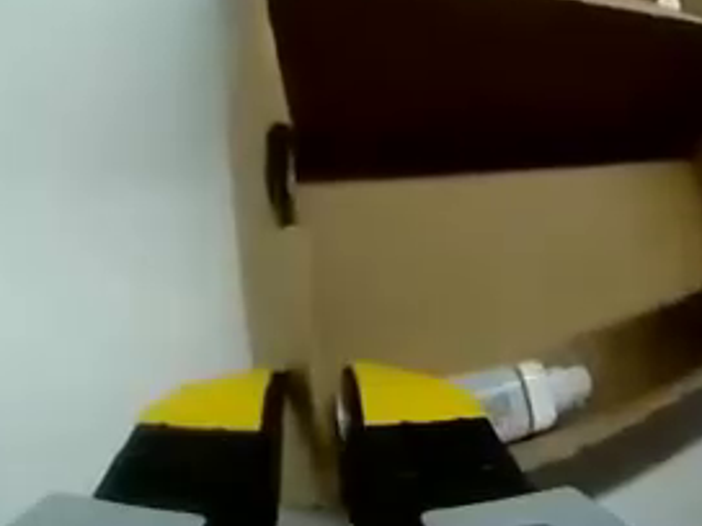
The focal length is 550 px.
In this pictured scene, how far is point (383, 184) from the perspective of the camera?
0.236m

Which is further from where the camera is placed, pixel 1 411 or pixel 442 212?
pixel 442 212

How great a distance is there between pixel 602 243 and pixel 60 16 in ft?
0.987

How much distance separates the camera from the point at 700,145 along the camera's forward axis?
295mm

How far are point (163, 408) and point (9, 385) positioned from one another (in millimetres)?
115

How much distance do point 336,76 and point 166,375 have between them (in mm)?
127

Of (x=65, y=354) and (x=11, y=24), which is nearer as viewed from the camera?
(x=65, y=354)

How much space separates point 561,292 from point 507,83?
9.8 cm

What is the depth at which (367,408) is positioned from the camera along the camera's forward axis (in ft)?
0.304

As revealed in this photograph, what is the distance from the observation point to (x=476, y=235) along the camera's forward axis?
23.8 centimetres

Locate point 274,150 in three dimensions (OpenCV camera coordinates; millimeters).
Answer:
(-19, -28, 134)

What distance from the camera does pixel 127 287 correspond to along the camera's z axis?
0.626 ft

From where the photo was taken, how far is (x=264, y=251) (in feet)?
0.491

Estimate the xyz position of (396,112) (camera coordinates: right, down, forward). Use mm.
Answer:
(19, -63, 223)

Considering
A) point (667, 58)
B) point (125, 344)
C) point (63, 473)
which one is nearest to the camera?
point (63, 473)

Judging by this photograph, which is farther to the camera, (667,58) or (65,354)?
(667,58)

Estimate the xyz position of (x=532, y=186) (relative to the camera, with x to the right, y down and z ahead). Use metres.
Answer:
(0.090, -0.034, 0.259)

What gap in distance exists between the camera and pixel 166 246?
20.1cm

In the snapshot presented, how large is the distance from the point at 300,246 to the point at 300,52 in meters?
0.095

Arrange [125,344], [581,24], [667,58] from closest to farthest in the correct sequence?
[125,344], [581,24], [667,58]

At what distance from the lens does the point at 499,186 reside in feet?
0.829

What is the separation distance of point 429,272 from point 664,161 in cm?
18.9

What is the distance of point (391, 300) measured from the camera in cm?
21.5
